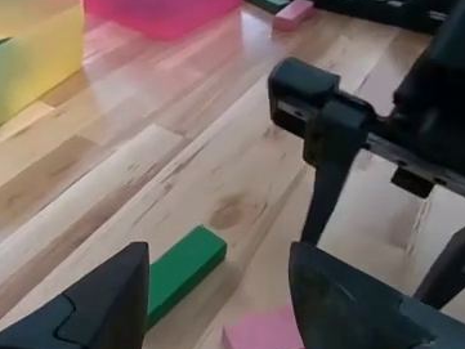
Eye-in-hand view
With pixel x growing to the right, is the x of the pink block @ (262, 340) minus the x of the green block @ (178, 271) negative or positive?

Positive

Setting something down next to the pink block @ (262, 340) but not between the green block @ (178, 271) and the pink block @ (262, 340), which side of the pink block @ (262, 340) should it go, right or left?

Right

